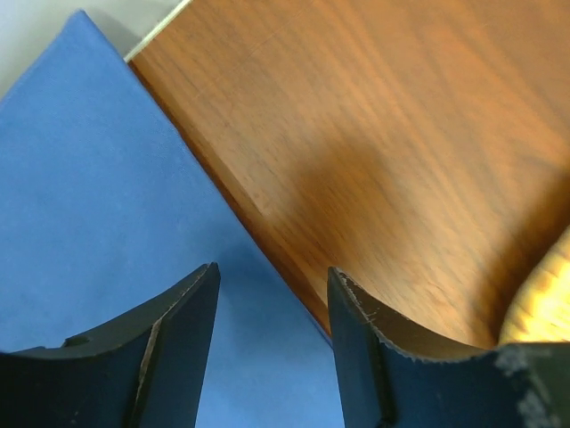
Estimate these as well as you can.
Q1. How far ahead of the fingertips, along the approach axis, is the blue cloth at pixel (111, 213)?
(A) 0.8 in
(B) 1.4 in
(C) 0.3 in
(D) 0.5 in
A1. B

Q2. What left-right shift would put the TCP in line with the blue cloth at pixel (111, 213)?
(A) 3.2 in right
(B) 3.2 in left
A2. B

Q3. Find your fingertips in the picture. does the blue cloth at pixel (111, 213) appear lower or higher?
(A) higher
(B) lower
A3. A

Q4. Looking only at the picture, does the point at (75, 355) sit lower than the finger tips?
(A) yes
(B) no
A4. A

